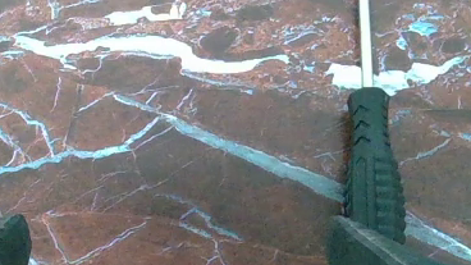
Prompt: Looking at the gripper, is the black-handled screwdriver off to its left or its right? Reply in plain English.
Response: right

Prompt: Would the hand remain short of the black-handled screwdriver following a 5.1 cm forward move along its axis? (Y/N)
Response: N

